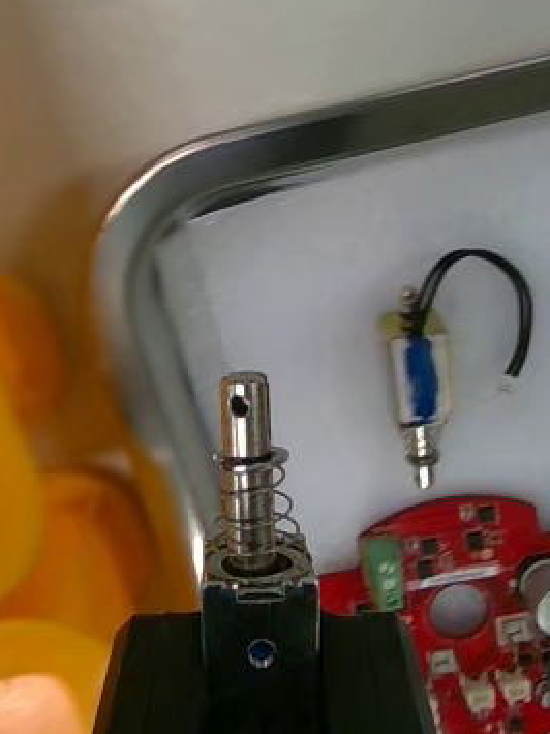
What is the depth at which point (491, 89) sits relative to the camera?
0.168 metres

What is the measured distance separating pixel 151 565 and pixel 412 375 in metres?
0.096

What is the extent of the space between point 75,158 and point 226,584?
0.441 feet

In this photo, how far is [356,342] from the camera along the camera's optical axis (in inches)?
8.79

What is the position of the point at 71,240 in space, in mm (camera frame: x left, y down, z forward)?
(53, -33, 208)

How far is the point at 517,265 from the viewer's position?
0.713 ft

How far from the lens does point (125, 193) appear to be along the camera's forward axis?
17.5 centimetres

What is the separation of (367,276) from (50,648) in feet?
0.378

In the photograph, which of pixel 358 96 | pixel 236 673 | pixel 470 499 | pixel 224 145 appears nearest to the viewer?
pixel 236 673

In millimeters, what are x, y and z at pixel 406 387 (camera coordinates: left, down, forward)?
(-34, 5, 215)

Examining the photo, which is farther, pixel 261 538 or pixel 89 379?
pixel 89 379

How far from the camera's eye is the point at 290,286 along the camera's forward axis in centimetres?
21.5

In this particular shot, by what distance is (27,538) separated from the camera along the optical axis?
0.543 ft

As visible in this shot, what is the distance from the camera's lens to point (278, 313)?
0.218m

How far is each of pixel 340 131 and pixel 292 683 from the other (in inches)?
4.45

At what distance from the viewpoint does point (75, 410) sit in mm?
230

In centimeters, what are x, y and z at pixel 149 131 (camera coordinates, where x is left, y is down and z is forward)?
(3.1, -5.9, 19.7)

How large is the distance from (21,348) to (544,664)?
0.603ft

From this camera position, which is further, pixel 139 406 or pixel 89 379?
pixel 89 379

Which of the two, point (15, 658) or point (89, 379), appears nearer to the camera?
point (15, 658)

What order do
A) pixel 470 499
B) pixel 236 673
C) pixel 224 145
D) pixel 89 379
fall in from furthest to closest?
pixel 470 499
pixel 89 379
pixel 224 145
pixel 236 673

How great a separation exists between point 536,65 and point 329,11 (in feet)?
0.172

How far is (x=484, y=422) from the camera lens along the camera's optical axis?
0.238 meters
